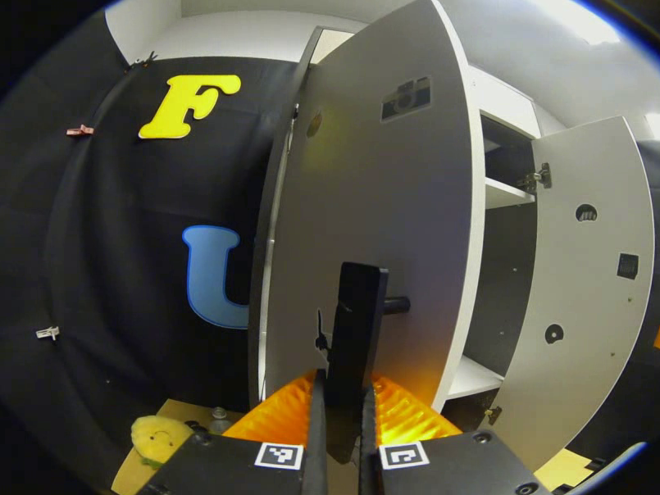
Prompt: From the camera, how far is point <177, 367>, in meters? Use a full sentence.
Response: The distance between the lens and point <177, 367> is 0.144 meters.

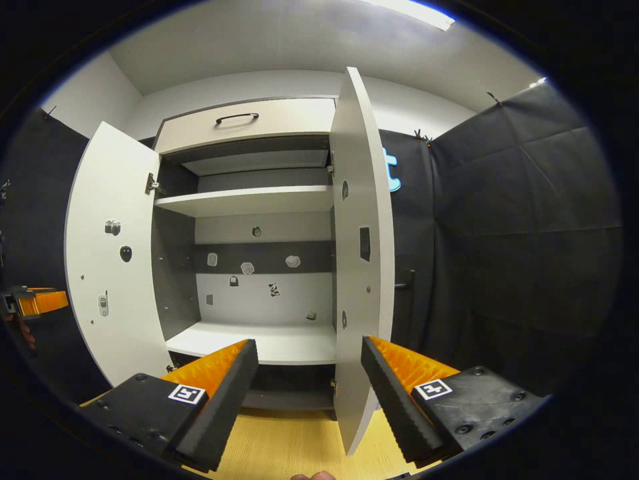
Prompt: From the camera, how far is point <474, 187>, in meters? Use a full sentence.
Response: The distance between the lens and point <474, 187> is 0.782 meters.

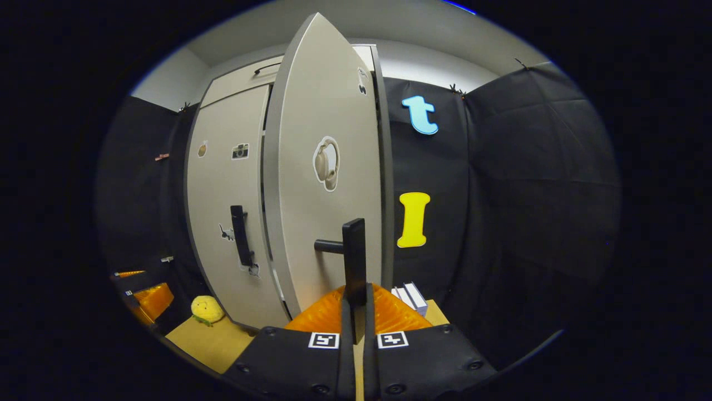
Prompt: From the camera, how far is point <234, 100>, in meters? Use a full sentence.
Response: The distance between the lens and point <234, 100> is 0.254 meters.

